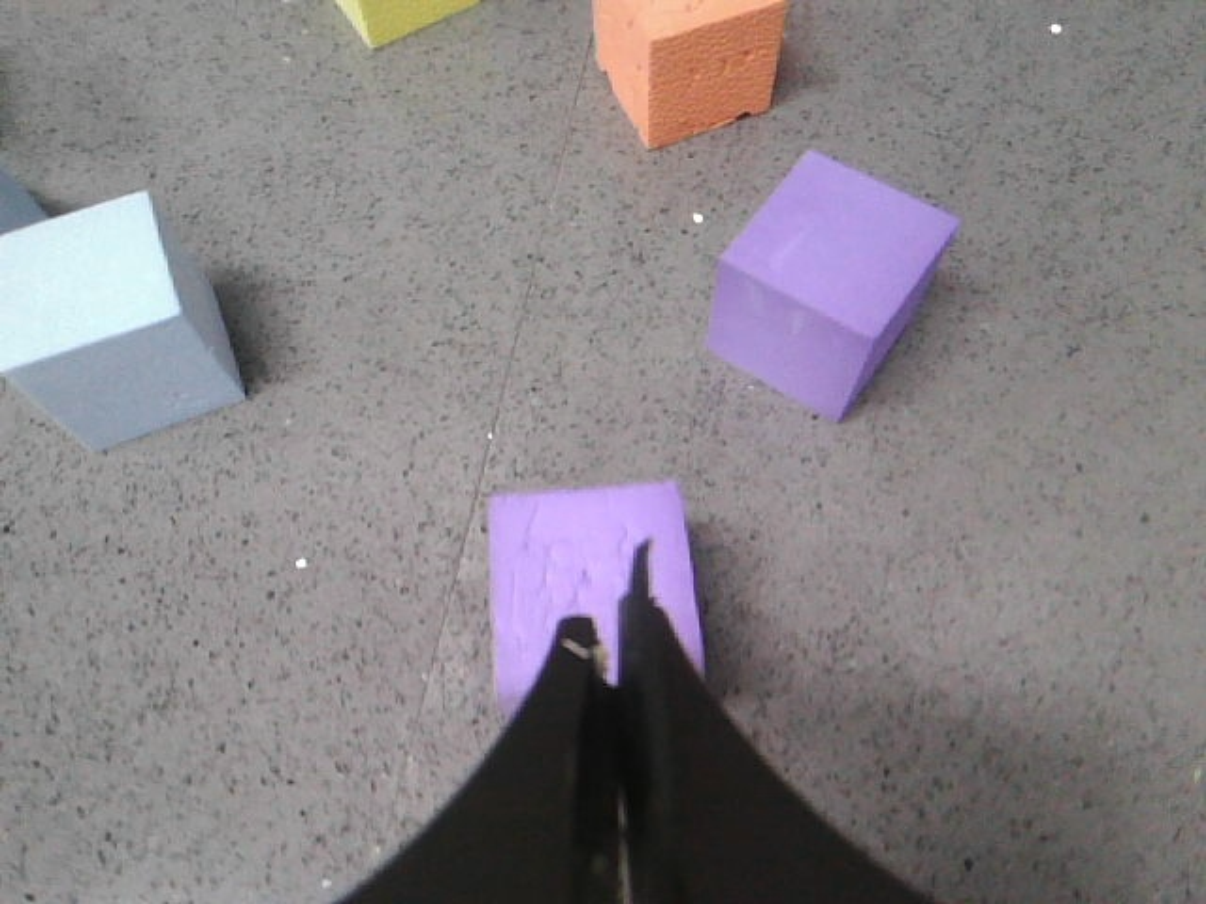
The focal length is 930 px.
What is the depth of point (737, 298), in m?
0.326
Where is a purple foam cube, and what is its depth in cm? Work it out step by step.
Location: (826, 274)
Edges: (763, 379), (876, 181)
Size in pixels = √((876 - 763)² + (379 - 181)²) = 228 px
Real size ≈ 8.0 cm
Distance from the camera = focal length · real size / size in pixels = 930 · 8.0 / 228 = 32.6 cm
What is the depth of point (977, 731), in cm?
30.1
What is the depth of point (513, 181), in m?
0.410
